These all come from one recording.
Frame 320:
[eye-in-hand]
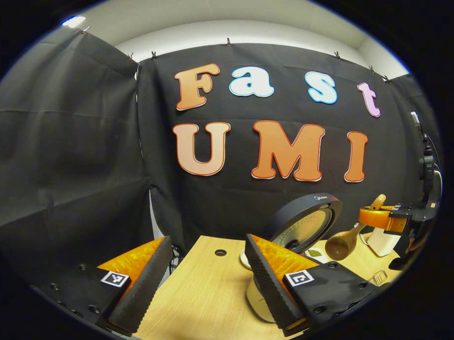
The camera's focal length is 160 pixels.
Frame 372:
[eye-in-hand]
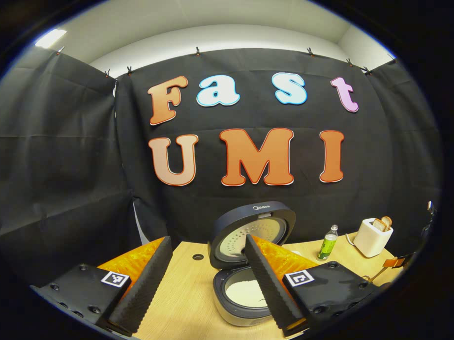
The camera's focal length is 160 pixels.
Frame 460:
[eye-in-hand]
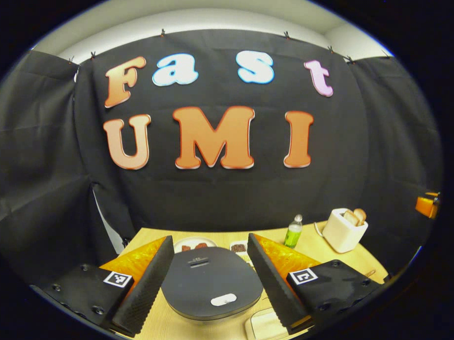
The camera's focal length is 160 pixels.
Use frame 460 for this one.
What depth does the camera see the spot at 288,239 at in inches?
~22.7 inches
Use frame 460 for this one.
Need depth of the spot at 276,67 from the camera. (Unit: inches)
~25.0 inches
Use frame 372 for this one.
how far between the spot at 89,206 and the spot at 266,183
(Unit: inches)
~37.8 inches
